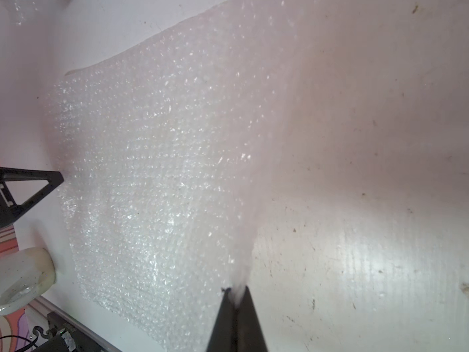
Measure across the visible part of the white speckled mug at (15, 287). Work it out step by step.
Actual size ~ 9.0 cm
Edge pixels: (4, 254), (23, 307)
Size in pixels = sqrt((23 - 4)**2 + (307 - 254)**2) = 56 px
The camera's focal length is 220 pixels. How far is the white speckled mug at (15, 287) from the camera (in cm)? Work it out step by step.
Depth = focal length * actual size / size in pixels = 220 * 9.0 / 56 = 35.4 cm
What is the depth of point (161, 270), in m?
0.239
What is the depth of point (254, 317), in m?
0.076
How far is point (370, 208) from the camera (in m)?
0.137
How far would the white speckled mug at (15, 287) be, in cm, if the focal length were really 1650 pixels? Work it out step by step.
Depth = focal length * actual size / size in pixels = 1650 * 9.0 / 56 = 265.2 cm
